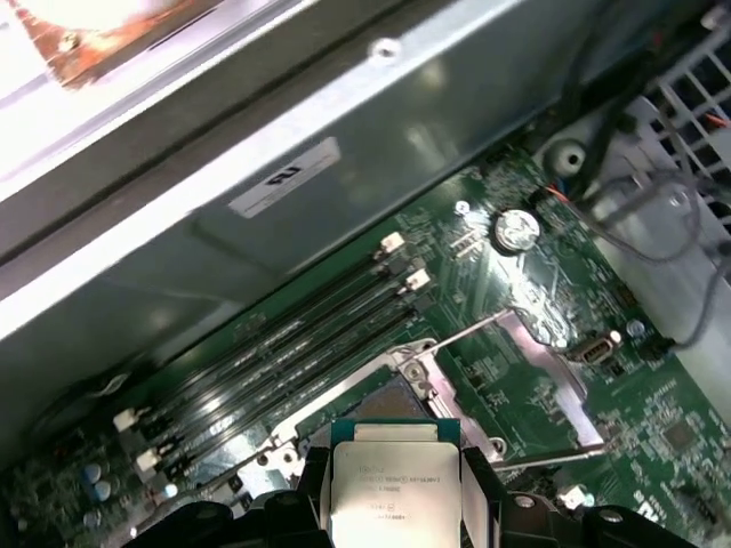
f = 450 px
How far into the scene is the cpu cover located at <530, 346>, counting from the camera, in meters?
0.214m
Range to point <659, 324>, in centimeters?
22.8cm
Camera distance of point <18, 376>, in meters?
0.131m
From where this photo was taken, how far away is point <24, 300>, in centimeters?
7.0cm
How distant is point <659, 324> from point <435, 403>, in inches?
4.9in
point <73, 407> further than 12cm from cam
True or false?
true
